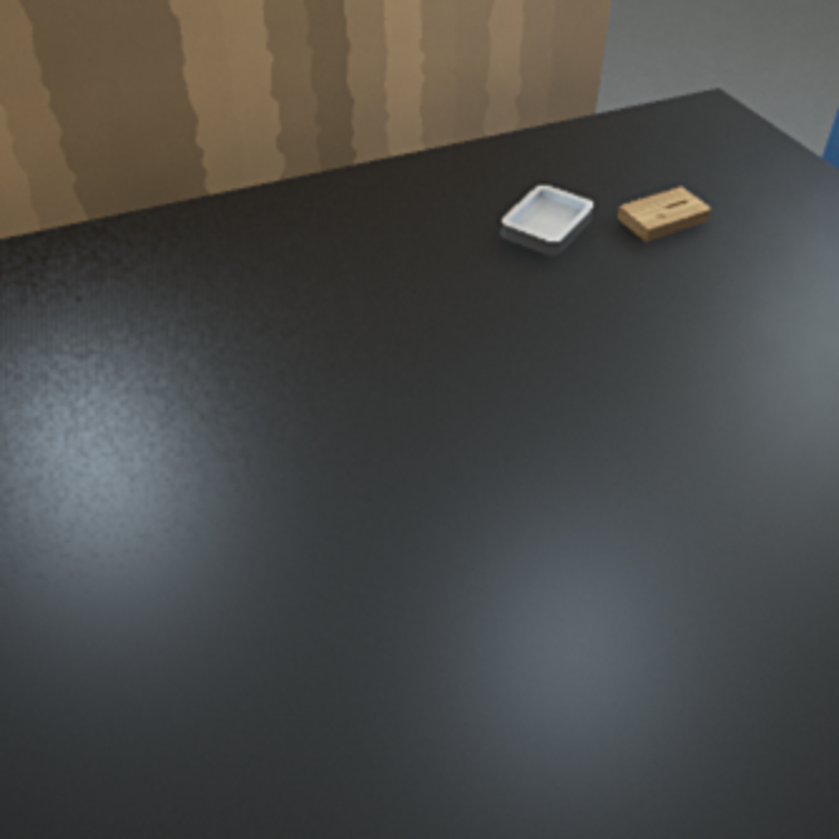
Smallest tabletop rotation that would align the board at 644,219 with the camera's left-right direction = 28°
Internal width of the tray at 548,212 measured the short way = 0.054 m
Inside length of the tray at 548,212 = 0.076 m
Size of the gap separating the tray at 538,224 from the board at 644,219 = 0.028 m
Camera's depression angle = 46°
